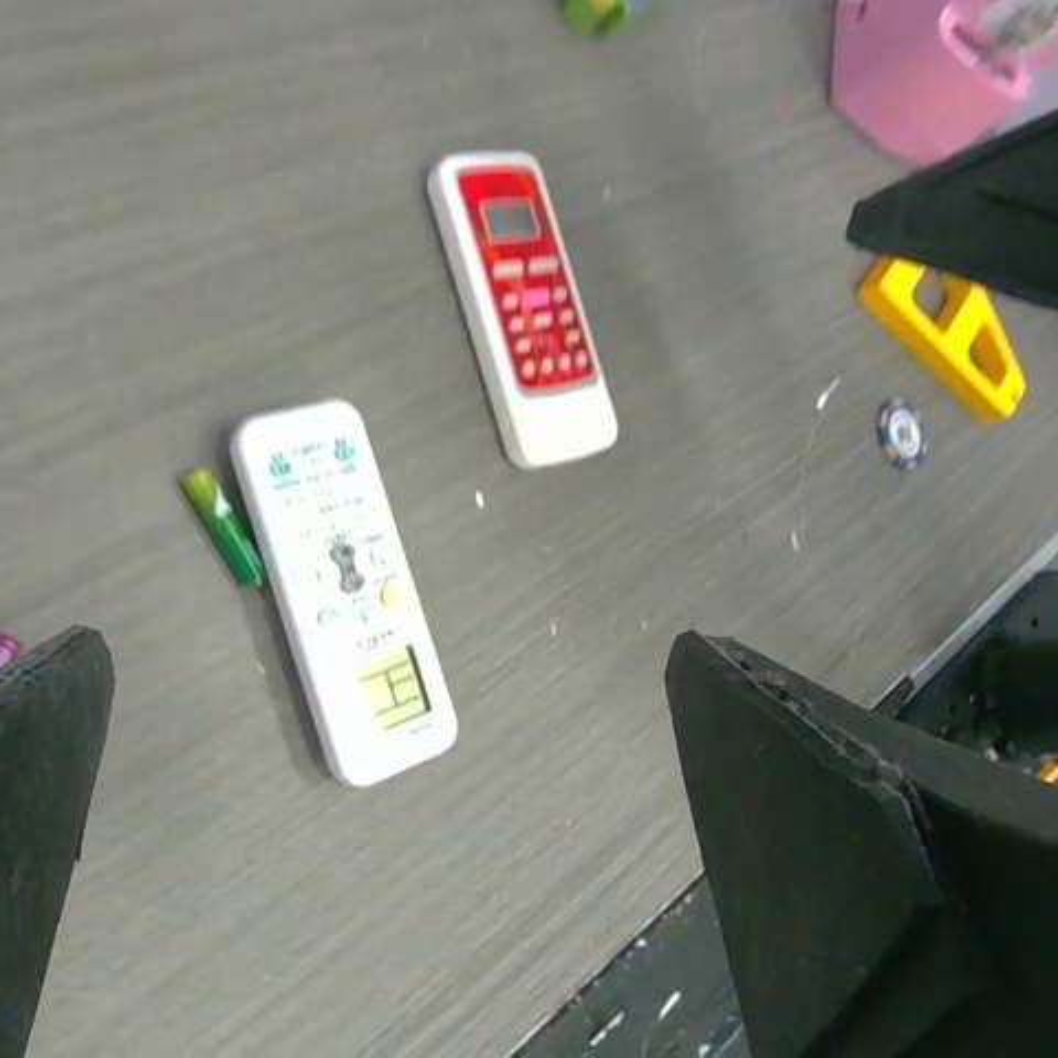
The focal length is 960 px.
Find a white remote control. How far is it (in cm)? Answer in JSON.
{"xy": [309, 479], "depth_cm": 33.1}
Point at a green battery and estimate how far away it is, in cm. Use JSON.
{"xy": [212, 505], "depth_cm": 32.7}
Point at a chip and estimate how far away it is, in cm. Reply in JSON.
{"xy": [900, 424], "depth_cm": 53.3}
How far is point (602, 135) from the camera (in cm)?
46.0
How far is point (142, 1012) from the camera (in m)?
0.297
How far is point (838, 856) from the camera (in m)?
0.092
